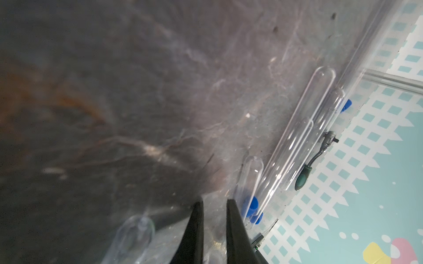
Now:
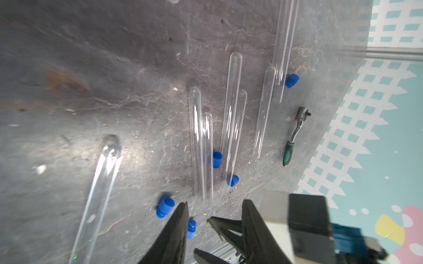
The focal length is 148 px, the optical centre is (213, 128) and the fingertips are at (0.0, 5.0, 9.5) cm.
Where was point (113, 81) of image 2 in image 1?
[161, 106]
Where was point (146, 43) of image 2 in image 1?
[242, 31]
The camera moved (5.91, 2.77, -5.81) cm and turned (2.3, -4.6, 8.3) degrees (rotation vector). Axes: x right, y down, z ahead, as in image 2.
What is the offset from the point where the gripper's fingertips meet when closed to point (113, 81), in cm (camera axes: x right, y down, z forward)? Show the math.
Same point in image 1: (161, 106)
Lens distortion: small
Corrected for the turn = (161, 106) rotated by (-2.3, 4.6, -8.3) degrees = (172, 119)
Shift in x = 172 - 113 = 59 px
Pixels from centre = 172 - 213 = -41 px
Depth = (focal length × move right - pixels from centre × move ahead) / shift = (148 × 5.91 - (-41) × (-5.81)) / 59 = (874.68 - 238.21) / 59 = 636.47 / 59 = 10.8 cm
Right of the camera ≈ -7.3 cm
Down from the camera ≈ -3.2 cm
Offset = (right, down, depth) - fingertips = (-7.3, -3.2, 10.8) - (0.0, 5.0, 9.5) = (-7.3, -8.2, 1.3) cm
Between the fingers? no
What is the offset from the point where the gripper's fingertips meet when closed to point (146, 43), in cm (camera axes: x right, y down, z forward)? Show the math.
Same point in image 1: (242, 31)
Lens distortion: small
Corrected for the turn = (242, 31) rotated by (-2.3, 4.6, -8.3) degrees = (240, 34)
Shift in x = 240 - 146 = 94 px
Pixels from centre = 240 - 213 = 27 px
Depth = (focal length × move right - pixels from centre × move ahead) / shift = (148 × 5.91 - 27 × (-5.81)) / 94 = (874.68 - (-156.87)) / 94 = 1031.55 / 94 = 11.0 cm
Right of the camera ≈ -5.0 cm
Down from the camera ≈ -5.9 cm
Offset = (right, down, depth) - fingertips = (-5.0, -5.9, 11.0) - (0.0, 5.0, 9.5) = (-5.0, -10.9, 1.5) cm
Between the fingers? no
